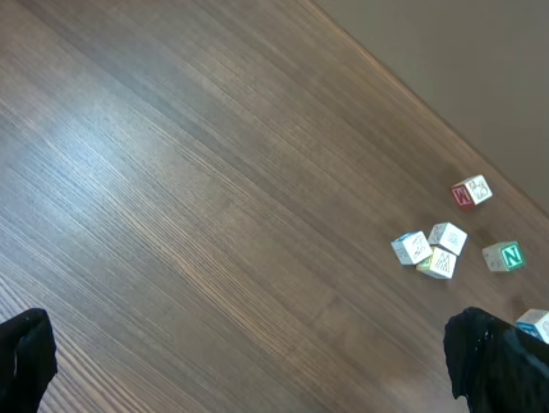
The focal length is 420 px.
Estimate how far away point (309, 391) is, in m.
0.46
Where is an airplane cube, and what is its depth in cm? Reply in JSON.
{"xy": [448, 235], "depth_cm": 50.2}
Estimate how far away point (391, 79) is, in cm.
57.1
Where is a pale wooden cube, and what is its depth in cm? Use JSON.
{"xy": [535, 322], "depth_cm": 50.5}
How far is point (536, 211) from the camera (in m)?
0.57
